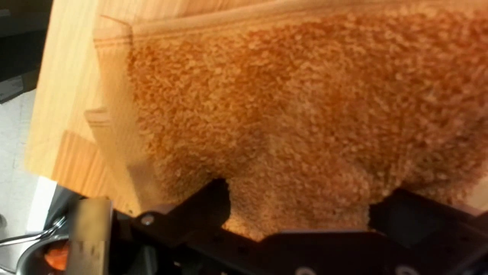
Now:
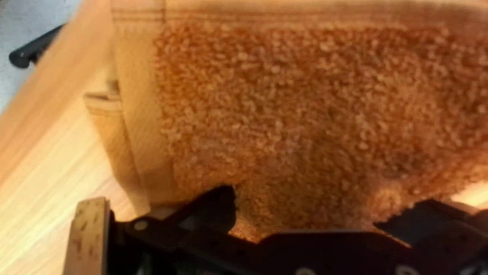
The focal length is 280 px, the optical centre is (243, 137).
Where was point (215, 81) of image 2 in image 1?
moved
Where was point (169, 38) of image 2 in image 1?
moved
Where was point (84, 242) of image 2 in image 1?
on the gripper
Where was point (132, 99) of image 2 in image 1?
moved
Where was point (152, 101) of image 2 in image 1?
moved
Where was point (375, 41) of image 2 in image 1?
moved
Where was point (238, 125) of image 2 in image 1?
moved
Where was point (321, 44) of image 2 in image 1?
moved
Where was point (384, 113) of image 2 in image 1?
moved
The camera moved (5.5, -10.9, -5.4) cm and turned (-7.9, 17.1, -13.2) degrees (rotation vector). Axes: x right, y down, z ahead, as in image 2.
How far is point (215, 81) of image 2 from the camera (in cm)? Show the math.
Same point in image 1: it moved, so can't triangulate
Depth by eye ≈ 9.9 cm
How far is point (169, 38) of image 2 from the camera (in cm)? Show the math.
Same point in image 1: it moved, so can't triangulate
Depth by eye ≈ 9.3 cm
